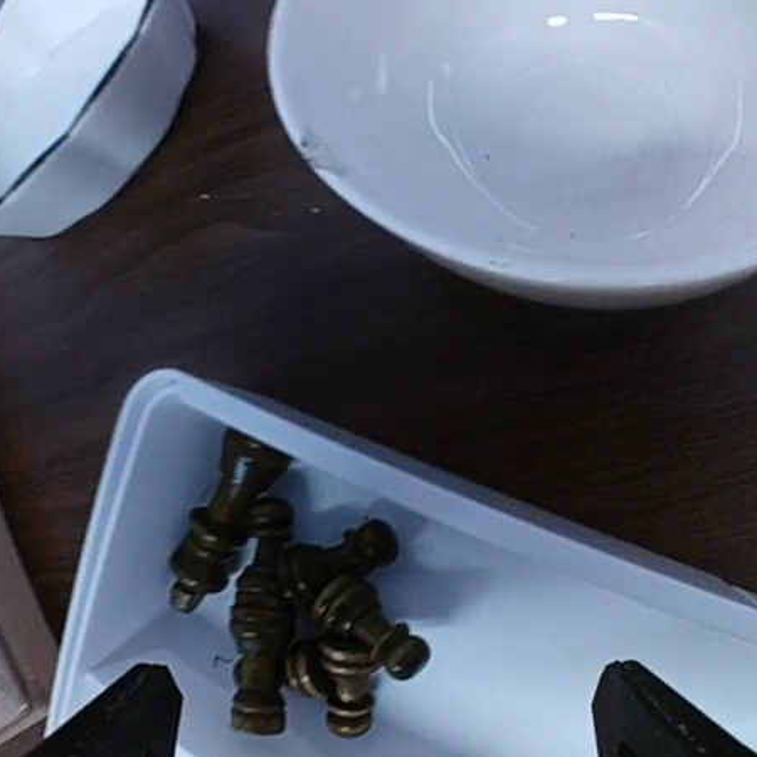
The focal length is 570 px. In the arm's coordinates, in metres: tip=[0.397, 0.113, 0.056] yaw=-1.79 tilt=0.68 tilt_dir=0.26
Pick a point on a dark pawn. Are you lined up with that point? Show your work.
Dark pawn: at (251, 466)
Going straight down, the gripper lands at: (429, 664)
Offset right in the image: about -0.040 m
Offset up in the image: about 0.045 m
Image right, in the arm's axes = (cos(yaw), sin(yaw)) = (cos(-1.79), sin(-1.79)) = (-0.217, -0.976)
Image up, in the arm's axes = (-sin(yaw), cos(yaw)) = (0.976, -0.217)
Move = offset right * image right + offset up * image up = -0.040 * (-0.217, -0.976) + 0.045 * (0.976, -0.217) = (0.053, 0.029) m
Goal = tip + move = (0.397, 0.113) + (0.053, 0.029) = (0.450, 0.142) m
Length of the move = sqrt(0.053^2 + 0.029^2) = 0.060 m
Lined up (within 0.02 m)? 0.060 >= 0.02, so no
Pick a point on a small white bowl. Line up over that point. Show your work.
Small white bowl: at (63, 100)
Going straight down, the gripper lands at: (429, 664)
Offset right in the image: about -0.152 m
Offset up in the image: about 0.203 m
Image right, in the arm's axes = (cos(yaw), sin(yaw)) = (cos(-1.79), sin(-1.79)) = (-0.217, -0.976)
Image up, in the arm's axes = (-sin(yaw), cos(yaw)) = (0.976, -0.217)
Move = offset right * image right + offset up * image up = -0.152 * (-0.217, -0.976) + 0.203 * (0.976, -0.217) = (0.231, 0.104) m
Goal = tip + move = (0.397, 0.113) + (0.231, 0.104) = (0.628, 0.217) m
Length of the move = sqrt(0.231^2 + 0.104^2) = 0.253 m
Lined up before the move (within 0.02 m)? 0.253 >= 0.02, so no
